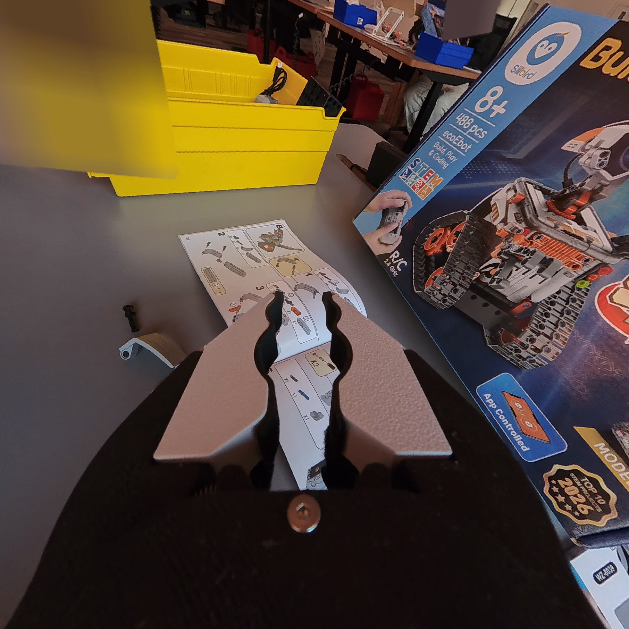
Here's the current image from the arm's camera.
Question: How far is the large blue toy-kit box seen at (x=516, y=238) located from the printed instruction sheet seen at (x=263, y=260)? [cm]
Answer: Roughly 21.8 centimeters.

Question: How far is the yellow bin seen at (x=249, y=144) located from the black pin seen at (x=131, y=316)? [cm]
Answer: Roughly 24.2 centimeters.

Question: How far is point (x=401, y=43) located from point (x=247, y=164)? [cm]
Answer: Roughly 247.8 centimeters.

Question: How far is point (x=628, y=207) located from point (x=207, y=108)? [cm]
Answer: Roughly 34.6 centimeters.

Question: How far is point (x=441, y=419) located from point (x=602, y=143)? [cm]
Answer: Roughly 23.8 centimeters.

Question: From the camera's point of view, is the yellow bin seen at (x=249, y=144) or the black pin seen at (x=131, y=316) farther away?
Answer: It's the yellow bin.

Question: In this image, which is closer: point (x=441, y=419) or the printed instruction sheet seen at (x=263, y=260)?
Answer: Pretty sure it's point (x=441, y=419).

